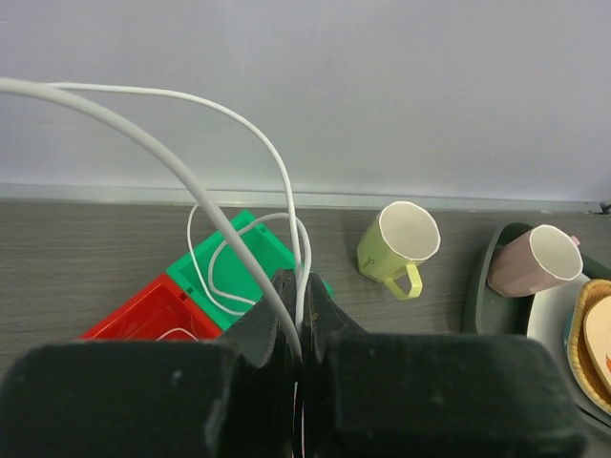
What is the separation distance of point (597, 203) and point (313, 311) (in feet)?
2.953

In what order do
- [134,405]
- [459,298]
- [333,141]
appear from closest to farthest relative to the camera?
1. [134,405]
2. [333,141]
3. [459,298]

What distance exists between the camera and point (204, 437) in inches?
1.14

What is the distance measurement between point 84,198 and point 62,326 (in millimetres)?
176

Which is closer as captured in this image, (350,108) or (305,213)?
(350,108)

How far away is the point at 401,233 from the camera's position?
0.503m

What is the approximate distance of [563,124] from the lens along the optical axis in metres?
0.521

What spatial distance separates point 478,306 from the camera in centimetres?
49.6

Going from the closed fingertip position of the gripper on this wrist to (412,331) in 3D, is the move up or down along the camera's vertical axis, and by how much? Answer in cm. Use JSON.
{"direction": "down", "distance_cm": 12.3}

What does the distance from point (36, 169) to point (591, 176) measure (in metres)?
0.878

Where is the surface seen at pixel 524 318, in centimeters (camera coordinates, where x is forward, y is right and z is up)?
(55.2, 32.4, -13.0)

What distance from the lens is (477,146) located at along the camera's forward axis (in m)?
0.546

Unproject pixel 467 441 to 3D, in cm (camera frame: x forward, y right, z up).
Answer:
(2.9, 1.3, -1.6)

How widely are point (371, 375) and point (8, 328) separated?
513 mm

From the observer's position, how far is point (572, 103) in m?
0.484

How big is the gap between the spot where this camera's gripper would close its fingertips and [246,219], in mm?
311

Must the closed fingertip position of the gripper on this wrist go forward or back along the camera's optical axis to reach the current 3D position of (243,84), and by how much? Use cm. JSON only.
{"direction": "forward", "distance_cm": 24.6}

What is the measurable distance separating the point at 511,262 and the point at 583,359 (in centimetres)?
14.8

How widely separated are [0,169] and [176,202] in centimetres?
21.4

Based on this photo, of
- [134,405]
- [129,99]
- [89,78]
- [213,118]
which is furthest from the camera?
[213,118]

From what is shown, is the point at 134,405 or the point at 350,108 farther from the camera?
the point at 350,108

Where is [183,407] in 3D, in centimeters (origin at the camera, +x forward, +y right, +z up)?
(3.0, -1.0, -1.4)

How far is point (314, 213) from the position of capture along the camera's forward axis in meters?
0.573

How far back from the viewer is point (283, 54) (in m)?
0.368

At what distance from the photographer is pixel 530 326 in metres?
0.531

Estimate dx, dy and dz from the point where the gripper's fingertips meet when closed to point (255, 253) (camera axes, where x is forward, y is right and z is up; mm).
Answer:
(347, -64, -11)

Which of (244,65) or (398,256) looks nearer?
(244,65)
